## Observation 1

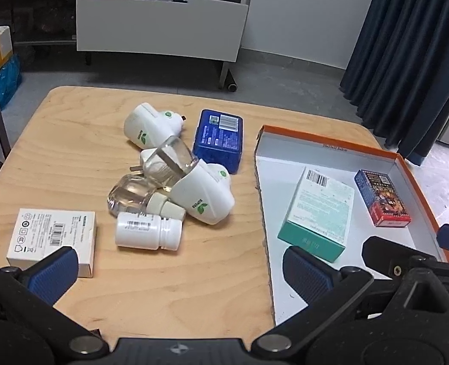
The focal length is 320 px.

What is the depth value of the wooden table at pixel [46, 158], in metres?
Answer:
0.340
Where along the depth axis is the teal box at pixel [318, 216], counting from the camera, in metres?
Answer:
0.323
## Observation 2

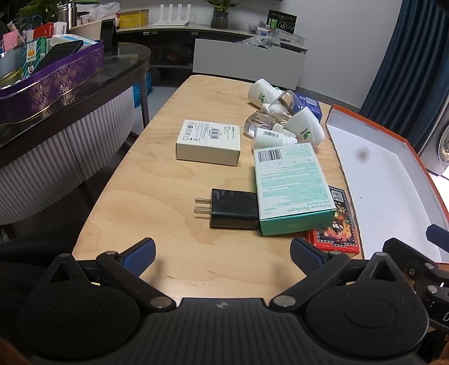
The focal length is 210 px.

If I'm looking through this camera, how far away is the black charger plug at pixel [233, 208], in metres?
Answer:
0.190
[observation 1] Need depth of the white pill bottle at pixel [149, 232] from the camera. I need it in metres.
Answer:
0.271
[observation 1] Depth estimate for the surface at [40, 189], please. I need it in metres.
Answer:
0.306
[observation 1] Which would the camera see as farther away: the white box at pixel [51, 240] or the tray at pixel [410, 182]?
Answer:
tray
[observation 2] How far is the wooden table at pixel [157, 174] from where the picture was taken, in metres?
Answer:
0.231
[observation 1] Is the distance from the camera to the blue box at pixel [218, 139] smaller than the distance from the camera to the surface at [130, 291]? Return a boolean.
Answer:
False
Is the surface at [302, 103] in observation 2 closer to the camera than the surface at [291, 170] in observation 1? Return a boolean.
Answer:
True
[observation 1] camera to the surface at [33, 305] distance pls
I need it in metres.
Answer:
0.068
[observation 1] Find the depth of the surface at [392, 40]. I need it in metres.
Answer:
1.197
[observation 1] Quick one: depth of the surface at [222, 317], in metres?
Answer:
0.259
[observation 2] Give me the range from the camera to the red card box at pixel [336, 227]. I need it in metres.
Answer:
0.193
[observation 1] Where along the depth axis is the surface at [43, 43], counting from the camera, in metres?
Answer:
1.035
